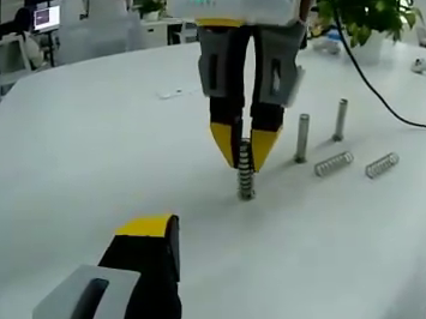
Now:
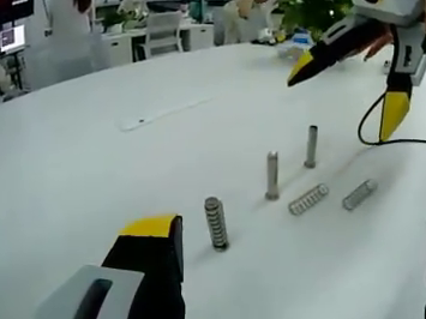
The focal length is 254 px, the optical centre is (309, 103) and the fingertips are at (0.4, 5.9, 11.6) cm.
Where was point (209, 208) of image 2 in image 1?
[241, 155]
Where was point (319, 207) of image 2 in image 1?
[343, 172]
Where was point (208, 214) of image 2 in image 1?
[240, 162]
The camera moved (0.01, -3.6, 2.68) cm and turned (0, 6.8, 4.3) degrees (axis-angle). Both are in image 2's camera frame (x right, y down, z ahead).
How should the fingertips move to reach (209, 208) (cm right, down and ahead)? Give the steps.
Match in image 1: (241, 155)
Lens distortion: too large to triangulate
Depth by eye ≈ 17.3 cm
Right of the camera ≈ -7.7 cm
Down from the camera ≈ 8.1 cm
From the fingertips = (right, down, depth) - fingertips = (-7.7, 8.1, 17.3) - (0.4, 5.9, 11.6) = (-8.1, 2.2, 5.7) cm
Between the fingers? no
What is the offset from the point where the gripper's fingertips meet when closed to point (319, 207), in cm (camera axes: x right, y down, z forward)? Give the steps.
Match in image 1: (343, 172)
Lens distortion: too large to triangulate
Depth by eye ≈ 26.1 cm
Right of the camera ≈ 1.1 cm
Down from the camera ≈ 11.4 cm
From the fingertips = (right, down, depth) - fingertips = (1.1, 11.4, 26.1) - (0.4, 5.9, 11.6) = (0.7, 5.5, 14.5) cm
Between the fingers? no
